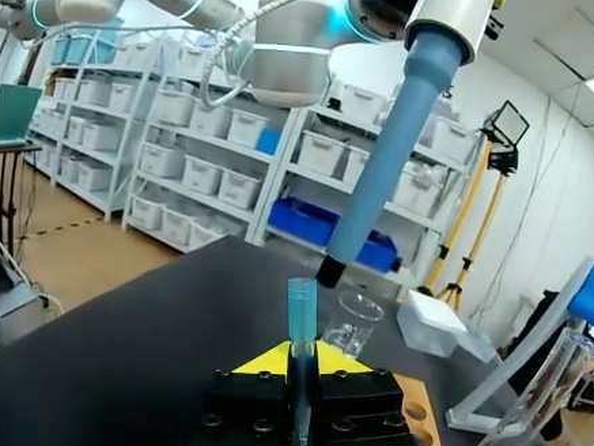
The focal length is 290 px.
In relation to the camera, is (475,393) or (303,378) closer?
(303,378)

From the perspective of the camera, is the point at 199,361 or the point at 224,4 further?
the point at 224,4

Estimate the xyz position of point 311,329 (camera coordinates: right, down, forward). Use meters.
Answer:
(0.006, 0.041, 0.104)

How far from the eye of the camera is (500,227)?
202.5 centimetres

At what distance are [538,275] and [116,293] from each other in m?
3.048

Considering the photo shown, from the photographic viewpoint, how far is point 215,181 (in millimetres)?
2020

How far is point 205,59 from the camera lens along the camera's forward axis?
186.9 cm

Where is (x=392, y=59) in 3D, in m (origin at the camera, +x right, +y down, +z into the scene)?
(0.792, -1.408, 2.065)

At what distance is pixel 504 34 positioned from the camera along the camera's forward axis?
144.6 centimetres

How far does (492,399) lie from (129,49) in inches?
123.95

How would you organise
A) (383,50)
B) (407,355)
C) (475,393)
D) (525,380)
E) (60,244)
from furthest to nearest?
1. (383,50)
2. (60,244)
3. (525,380)
4. (407,355)
5. (475,393)

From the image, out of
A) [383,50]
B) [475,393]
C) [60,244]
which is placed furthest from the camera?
[383,50]

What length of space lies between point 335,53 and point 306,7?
7.418ft

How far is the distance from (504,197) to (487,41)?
4.569ft

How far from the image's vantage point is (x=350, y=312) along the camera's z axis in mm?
331

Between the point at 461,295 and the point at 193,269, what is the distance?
2.383 meters

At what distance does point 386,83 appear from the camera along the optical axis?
210.3cm

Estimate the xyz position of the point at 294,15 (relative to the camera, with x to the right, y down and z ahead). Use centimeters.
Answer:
(-0.5, -24.4, 27.4)

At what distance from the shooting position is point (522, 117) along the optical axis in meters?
1.267

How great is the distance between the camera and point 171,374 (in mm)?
235

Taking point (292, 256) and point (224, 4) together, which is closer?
point (224, 4)

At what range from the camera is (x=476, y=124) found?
6.524 ft

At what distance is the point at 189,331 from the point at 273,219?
157.0 cm
